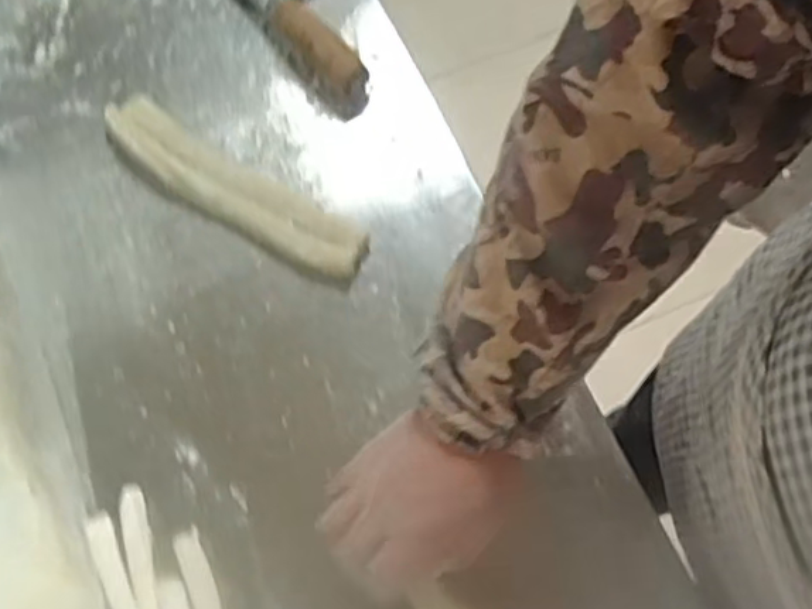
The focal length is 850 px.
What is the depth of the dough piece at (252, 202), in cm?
62.3
